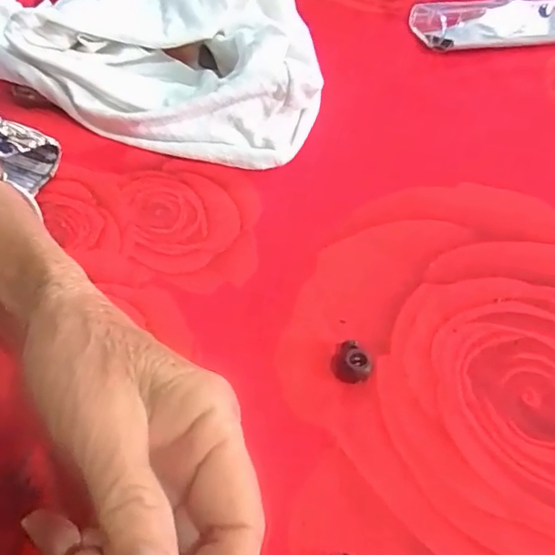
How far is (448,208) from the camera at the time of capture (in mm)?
339

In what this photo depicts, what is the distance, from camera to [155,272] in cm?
29.0

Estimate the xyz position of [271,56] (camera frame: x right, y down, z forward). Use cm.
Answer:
(-0.5, -13.3, 32.6)

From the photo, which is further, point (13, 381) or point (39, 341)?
point (13, 381)

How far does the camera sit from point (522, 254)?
325 millimetres

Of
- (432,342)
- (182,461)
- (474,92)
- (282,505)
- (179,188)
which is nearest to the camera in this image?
(182,461)

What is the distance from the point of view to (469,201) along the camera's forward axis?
0.344 m

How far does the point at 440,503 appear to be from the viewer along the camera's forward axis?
0.803ft

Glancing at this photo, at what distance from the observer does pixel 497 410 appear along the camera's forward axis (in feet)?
0.892

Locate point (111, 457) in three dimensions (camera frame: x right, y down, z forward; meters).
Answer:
(-0.050, 0.054, 0.166)

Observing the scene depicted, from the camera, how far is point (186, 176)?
331mm

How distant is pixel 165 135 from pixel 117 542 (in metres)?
0.239

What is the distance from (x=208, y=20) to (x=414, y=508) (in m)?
0.298

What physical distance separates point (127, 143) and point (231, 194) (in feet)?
0.247

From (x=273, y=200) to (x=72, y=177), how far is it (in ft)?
0.393

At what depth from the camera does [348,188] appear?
1.099 ft

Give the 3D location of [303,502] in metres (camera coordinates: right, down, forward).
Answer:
(0.010, 0.092, 0.237)

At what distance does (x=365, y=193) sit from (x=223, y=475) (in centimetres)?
20.5

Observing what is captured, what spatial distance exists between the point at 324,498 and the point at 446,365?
0.292 ft

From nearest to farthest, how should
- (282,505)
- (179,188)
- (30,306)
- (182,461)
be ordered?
(182,461), (30,306), (282,505), (179,188)

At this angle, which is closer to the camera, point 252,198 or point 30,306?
point 30,306

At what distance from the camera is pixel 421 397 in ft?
0.885

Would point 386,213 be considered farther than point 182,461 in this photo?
Yes
